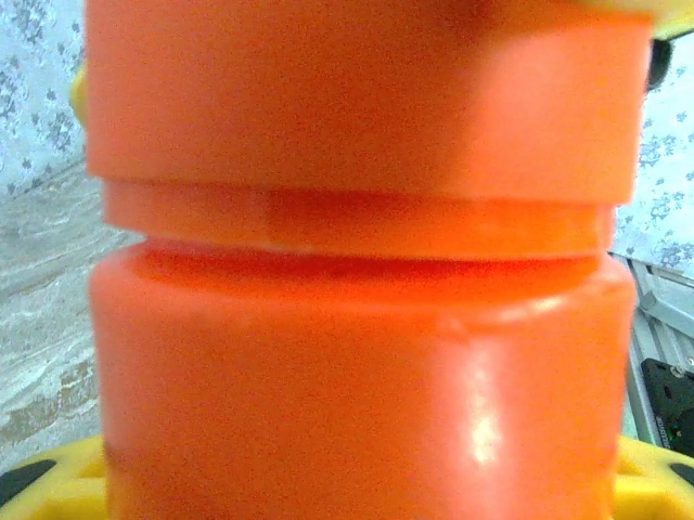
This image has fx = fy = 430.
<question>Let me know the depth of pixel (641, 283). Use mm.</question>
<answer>607 mm</answer>
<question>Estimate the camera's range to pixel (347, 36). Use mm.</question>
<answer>42 mm</answer>
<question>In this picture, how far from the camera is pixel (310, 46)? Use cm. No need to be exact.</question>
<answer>4 cm</answer>
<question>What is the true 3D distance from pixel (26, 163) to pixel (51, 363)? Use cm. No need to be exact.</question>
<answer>29 cm</answer>
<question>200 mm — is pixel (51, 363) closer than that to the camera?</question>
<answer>no</answer>
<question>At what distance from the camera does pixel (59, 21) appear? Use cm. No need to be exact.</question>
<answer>48 cm</answer>
